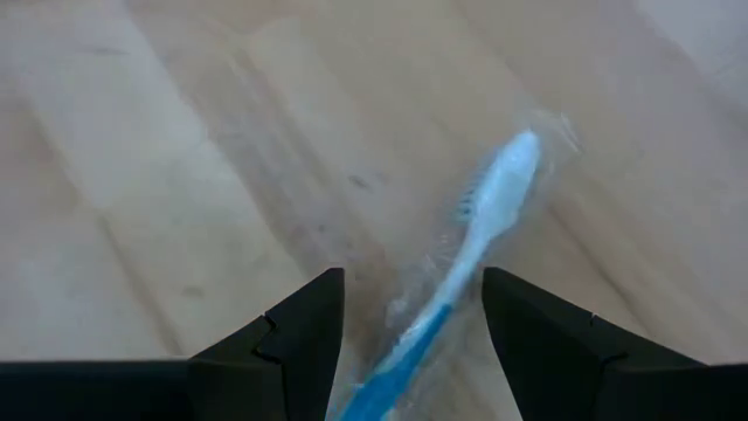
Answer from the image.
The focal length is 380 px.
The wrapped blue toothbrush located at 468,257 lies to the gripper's right.
